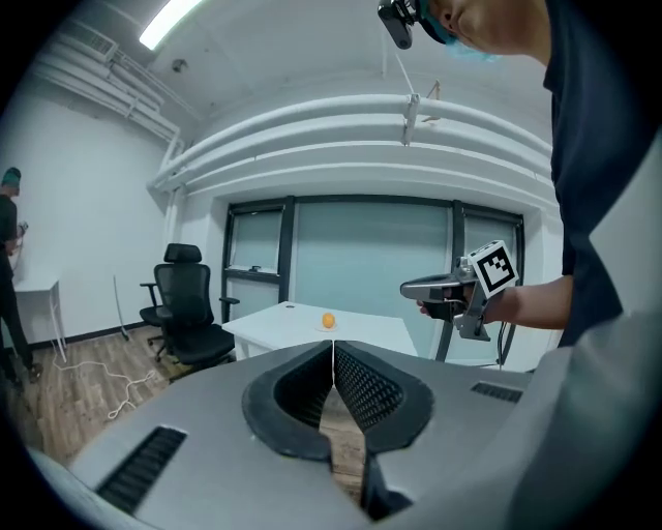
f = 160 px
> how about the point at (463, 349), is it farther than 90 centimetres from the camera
Yes
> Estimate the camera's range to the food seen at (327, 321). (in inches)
About 32.1 inches
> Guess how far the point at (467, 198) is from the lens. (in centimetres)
About 112.9 centimetres
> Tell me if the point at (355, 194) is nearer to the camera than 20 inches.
No
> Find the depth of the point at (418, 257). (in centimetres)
About 142.1 centimetres
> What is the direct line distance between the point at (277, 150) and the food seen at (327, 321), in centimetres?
About 137.0 centimetres
